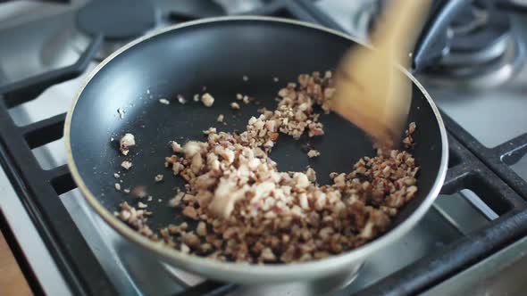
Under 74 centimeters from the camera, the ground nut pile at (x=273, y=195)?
Yes
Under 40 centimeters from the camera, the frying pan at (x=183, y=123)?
No
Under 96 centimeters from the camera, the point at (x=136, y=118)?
Yes
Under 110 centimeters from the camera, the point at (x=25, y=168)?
Yes
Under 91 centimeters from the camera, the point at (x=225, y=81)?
Yes
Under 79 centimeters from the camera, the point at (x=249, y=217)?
Yes
